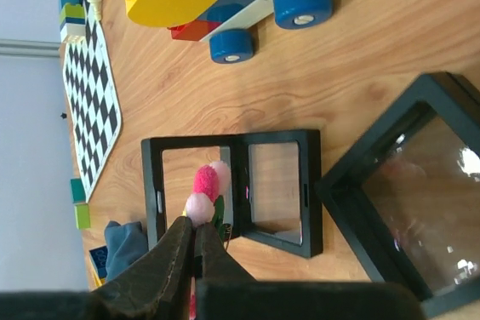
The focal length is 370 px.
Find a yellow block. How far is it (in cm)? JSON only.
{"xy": [167, 2], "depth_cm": 17.5}
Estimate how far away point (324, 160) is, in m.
0.191
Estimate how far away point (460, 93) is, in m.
0.118
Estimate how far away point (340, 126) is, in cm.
18.0
